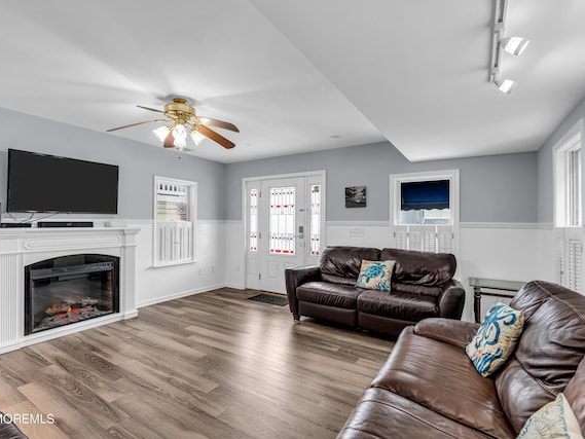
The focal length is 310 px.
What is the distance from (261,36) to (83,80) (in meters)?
1.69

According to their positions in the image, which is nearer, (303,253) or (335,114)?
(335,114)

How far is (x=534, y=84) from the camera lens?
6.89 ft

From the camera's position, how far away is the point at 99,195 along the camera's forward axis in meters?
3.93

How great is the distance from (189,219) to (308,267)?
2398 mm

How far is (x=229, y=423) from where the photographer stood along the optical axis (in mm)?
1966

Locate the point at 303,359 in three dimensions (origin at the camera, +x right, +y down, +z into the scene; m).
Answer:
(0.10, 1.31, 2.90)

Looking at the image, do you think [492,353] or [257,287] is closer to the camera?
[492,353]

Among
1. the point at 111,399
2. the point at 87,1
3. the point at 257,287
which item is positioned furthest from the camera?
the point at 257,287

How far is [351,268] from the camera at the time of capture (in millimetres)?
4246

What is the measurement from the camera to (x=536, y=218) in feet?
12.8

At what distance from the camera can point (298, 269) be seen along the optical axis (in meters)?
4.18

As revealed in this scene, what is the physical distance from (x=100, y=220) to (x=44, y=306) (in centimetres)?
119

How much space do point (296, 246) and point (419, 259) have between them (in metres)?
2.11

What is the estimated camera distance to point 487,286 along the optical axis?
3649 millimetres

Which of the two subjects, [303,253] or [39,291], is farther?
[303,253]

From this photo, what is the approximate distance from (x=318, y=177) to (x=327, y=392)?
3.49 meters

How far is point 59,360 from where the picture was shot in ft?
9.03

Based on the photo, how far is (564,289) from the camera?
1.83 meters

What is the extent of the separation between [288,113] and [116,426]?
10.0ft

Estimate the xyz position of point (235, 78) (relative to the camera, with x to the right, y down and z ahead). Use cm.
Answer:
(-47, -117, 254)

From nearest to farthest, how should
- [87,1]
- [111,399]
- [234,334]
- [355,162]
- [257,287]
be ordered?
[87,1] → [111,399] → [234,334] → [355,162] → [257,287]

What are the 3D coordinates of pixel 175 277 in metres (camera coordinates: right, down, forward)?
(-1.97, 0.96, 5.08)
